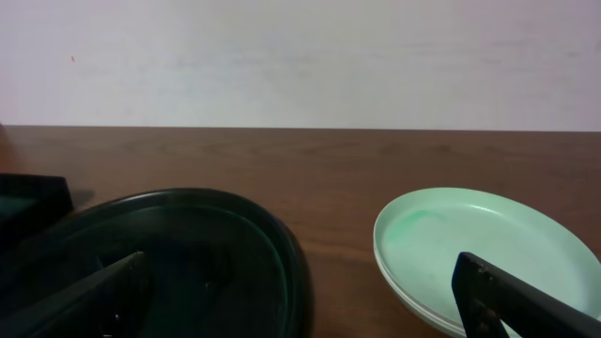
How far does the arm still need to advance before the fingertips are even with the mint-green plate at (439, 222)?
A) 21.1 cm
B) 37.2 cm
A) 21.1 cm
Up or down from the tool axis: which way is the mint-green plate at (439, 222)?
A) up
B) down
B) down
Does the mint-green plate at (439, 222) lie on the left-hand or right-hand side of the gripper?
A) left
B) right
B) right
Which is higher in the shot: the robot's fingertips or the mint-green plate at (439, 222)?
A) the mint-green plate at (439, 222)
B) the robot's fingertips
A) the mint-green plate at (439, 222)
